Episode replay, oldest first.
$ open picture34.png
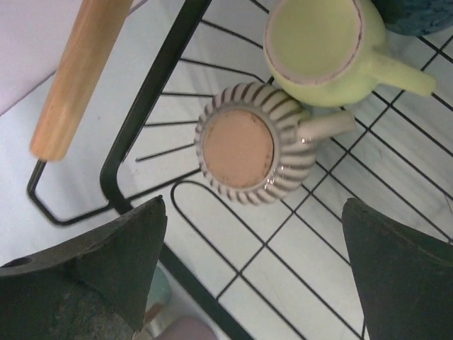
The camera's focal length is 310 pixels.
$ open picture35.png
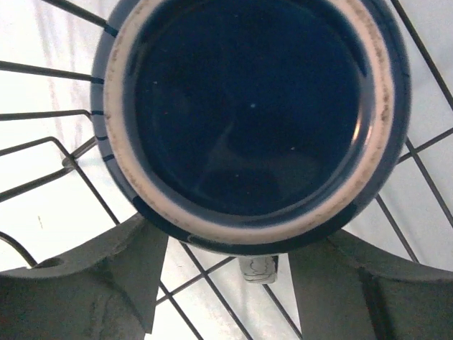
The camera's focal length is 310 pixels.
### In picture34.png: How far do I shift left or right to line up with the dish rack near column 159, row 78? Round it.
That's 2 in to the left.

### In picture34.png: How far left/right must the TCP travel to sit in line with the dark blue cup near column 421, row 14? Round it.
That's 4 in to the right.

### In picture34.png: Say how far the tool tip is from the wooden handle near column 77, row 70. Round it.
approx 4 in

